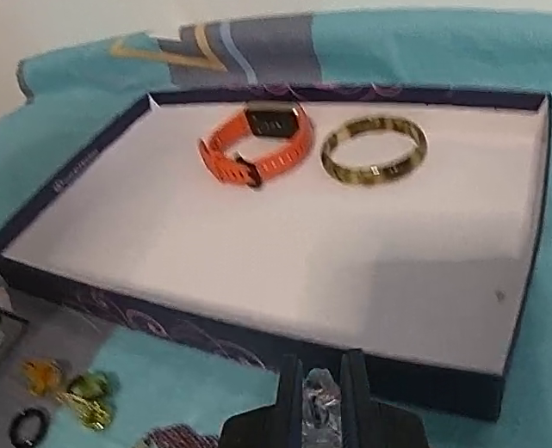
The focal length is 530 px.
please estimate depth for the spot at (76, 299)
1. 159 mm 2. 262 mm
2.
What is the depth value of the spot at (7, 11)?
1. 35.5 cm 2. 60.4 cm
2.
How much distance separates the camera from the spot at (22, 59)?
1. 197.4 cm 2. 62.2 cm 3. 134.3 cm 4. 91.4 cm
2.
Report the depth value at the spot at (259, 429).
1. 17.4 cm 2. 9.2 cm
2.
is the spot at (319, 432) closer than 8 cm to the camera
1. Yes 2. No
2.
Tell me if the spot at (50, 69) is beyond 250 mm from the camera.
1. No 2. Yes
2.
